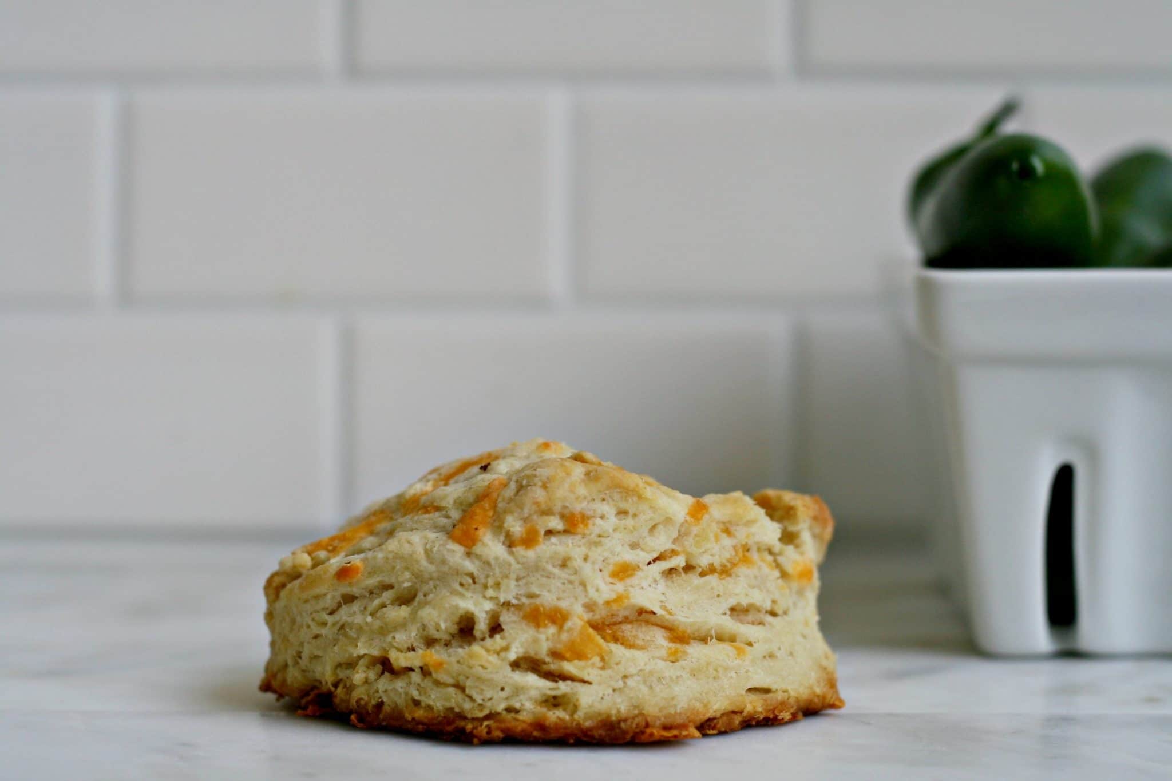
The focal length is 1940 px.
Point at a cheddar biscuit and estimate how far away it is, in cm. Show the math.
Pixel: (557, 605)
Edge pixels: (266, 614), (815, 605)
Size in pixels = √((815 − 266)² + (614 − 605)²) = 549 px
Actual size ≈ 7.8 cm
Depth = focal length × actual size ÷ size in pixels = 1940 × 7.8 ÷ 549 = 27.6 cm
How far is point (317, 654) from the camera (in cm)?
28.3
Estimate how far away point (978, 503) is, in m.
0.345
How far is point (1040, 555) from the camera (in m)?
0.345
